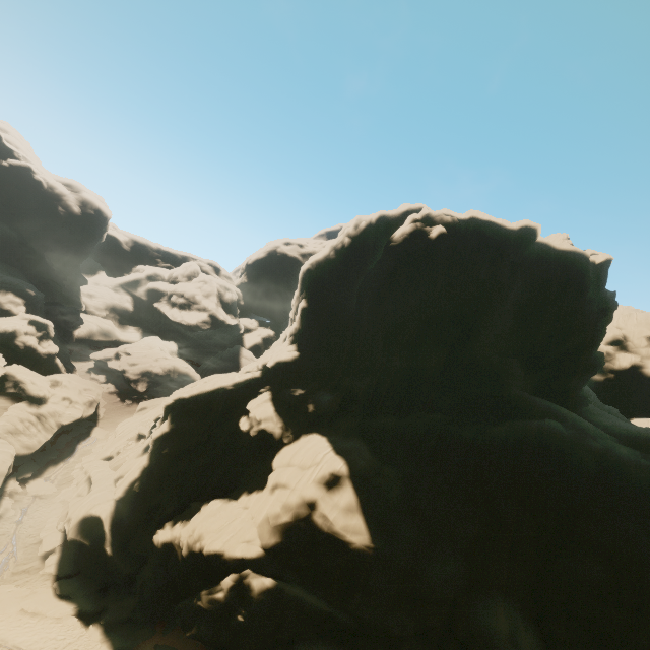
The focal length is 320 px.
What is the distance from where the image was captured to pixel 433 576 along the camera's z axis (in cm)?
2222

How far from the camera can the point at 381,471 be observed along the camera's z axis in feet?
87.3

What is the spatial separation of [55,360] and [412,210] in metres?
56.0

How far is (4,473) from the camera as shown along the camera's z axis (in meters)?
32.0

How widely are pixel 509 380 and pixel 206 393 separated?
97.8 ft

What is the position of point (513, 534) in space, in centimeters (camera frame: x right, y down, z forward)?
(1450, 1614, 2502)

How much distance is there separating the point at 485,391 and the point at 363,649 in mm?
23024

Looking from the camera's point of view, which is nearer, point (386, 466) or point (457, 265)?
point (386, 466)

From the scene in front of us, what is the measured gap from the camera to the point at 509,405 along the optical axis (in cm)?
3175

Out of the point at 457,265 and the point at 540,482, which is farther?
the point at 457,265

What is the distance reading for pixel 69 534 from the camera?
95.5 ft

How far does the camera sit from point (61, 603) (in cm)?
2619

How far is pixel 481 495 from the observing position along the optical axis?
87.5 ft

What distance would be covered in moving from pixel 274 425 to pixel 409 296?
1755 cm

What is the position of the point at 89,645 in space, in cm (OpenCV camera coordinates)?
(-1748, 2382, 2416)

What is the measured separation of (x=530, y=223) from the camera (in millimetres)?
32156

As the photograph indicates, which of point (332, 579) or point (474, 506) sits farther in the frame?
point (474, 506)

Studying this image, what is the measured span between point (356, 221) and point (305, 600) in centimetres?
3239

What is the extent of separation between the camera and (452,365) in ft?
106

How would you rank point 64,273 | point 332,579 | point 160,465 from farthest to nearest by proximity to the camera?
point 64,273
point 160,465
point 332,579

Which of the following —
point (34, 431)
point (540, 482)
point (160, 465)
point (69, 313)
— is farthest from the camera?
point (69, 313)

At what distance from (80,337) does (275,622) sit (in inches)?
2852

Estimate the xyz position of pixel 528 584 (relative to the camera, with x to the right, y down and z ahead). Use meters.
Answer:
(14.29, 18.21, 22.81)
